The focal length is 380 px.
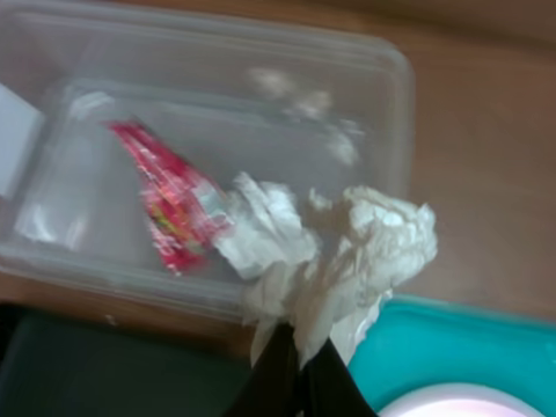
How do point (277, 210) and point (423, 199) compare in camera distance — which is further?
point (423, 199)

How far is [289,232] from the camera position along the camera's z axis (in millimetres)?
289

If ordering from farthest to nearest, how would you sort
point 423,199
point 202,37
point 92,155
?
point 92,155 → point 423,199 → point 202,37

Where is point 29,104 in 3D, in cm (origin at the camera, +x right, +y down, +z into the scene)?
(-20.8, -8.7, 32.8)

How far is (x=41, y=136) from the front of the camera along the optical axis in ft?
1.139

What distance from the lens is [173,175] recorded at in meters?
0.302

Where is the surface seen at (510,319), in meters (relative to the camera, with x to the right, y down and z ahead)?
(0.191, 0.091, 0.295)

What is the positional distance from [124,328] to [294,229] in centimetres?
16.5

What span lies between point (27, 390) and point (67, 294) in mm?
77

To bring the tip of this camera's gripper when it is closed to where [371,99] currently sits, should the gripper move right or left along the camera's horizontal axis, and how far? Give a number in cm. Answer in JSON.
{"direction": "right", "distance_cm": 7.0}

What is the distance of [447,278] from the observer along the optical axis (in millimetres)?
310

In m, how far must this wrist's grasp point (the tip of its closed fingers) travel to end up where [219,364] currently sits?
0.231

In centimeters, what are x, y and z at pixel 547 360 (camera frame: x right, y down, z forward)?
(21.4, 12.1, 28.2)

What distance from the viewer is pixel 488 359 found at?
0.940ft

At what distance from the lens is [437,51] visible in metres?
0.377

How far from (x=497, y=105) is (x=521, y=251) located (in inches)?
5.71

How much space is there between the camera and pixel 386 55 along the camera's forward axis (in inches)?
10.02

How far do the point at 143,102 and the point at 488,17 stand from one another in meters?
0.367

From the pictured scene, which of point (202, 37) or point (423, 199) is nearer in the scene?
point (202, 37)

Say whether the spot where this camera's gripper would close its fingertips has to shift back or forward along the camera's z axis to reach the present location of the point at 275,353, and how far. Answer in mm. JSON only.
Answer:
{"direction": "back", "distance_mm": 20}

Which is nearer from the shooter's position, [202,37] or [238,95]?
[202,37]

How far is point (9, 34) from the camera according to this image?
0.987ft

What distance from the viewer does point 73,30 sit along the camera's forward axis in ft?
0.993

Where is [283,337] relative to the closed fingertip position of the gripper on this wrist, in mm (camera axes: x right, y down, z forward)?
(-4, -6, -12)

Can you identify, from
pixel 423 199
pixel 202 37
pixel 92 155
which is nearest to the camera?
pixel 202 37

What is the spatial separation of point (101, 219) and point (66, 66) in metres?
0.142

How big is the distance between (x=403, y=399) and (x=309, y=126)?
0.246 metres
